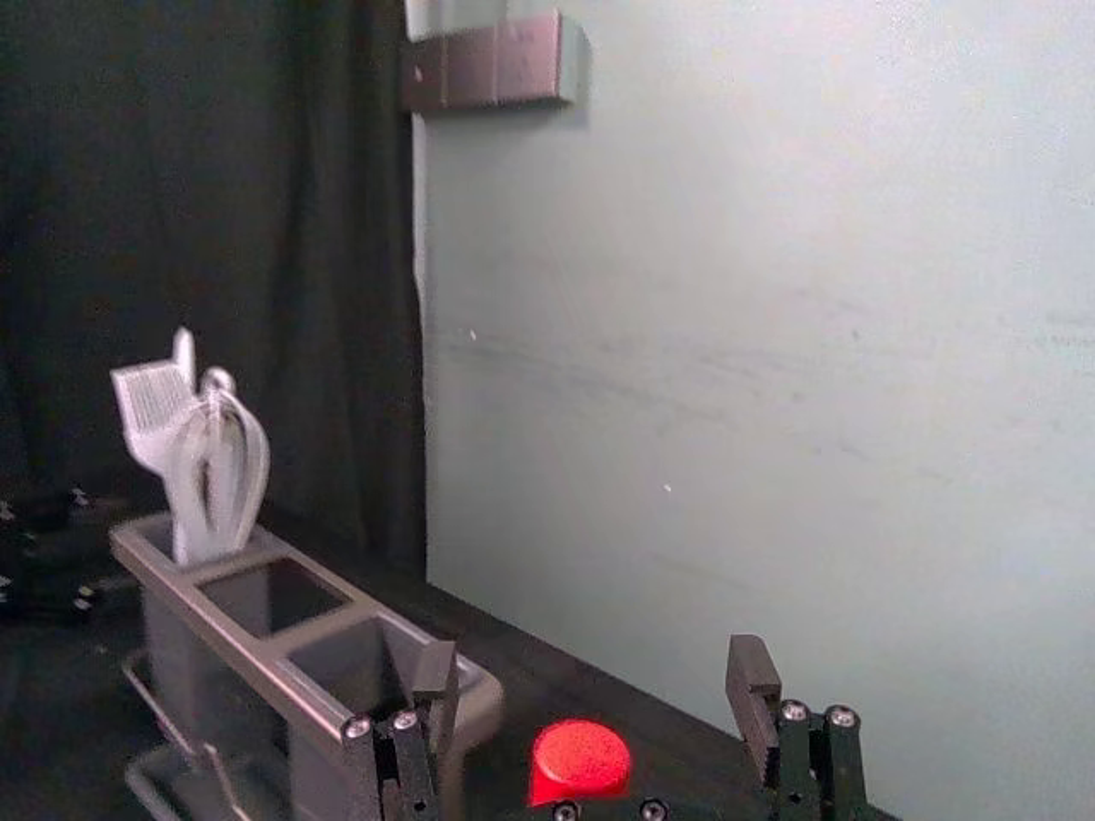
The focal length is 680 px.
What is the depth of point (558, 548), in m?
0.914
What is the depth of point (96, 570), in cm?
62.1
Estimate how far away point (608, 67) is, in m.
0.741
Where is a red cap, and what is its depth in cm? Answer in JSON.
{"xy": [579, 760], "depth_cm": 20.3}
